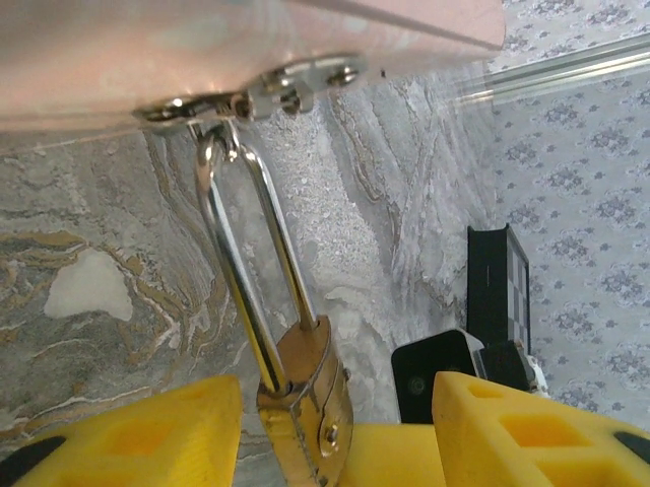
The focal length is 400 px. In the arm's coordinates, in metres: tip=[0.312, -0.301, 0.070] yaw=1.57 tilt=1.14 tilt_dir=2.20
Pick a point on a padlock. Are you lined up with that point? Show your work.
Padlock: at (306, 390)
Spot straight below the gripper: (179, 370)
Error right in the image ~ -0.017 m, after correcting for the viewing angle (in raw pixels, the point is right of the landing spot)
Error up in the image ~ 0.005 m, after correcting for the viewing angle (in raw pixels, the point is below the landing spot)
Image right, in the arm's axes = (cos(yaw), sin(yaw)) = (cos(1.57), sin(1.57)) = (0.001, 1.000)
Image up, in the arm's axes = (-sin(yaw), cos(yaw)) = (-1.000, 0.001)
Move = error right * image right + error up * image up = -0.017 * (0.001, 1.000) + 0.005 * (-1.000, 0.001) = (-0.005, -0.017) m
Target = tip + move = (0.312, -0.301) + (-0.005, -0.017) = (0.307, -0.318) m
Distance to move = sqrt((-0.005)**2 + (-0.017)**2) = 0.018 m
Lined up (within 0.02 m)? 0.018 < 0.02, so yes
